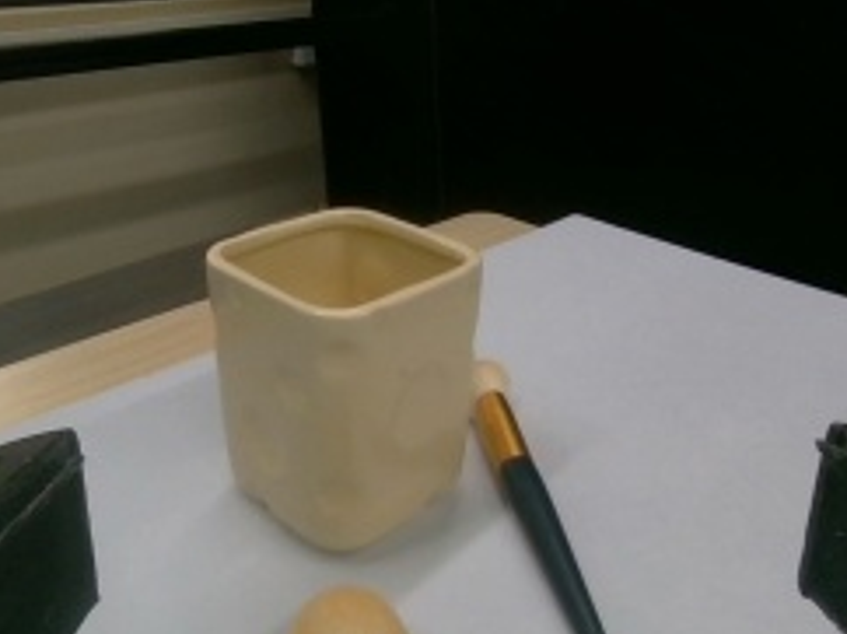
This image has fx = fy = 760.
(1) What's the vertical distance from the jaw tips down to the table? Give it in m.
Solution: 0.146 metres
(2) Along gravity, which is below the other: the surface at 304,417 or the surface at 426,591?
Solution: the surface at 426,591
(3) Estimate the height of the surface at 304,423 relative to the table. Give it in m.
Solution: 0.064 metres
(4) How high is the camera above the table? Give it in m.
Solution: 0.214 metres
